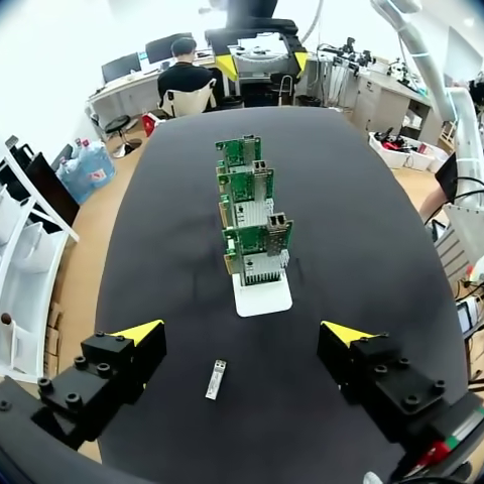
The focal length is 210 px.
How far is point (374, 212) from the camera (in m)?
0.374
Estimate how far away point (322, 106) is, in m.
2.178
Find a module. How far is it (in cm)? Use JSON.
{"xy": [216, 379], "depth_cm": 23.8}
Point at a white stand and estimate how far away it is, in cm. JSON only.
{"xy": [261, 294], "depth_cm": 30.2}
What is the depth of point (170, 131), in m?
0.593
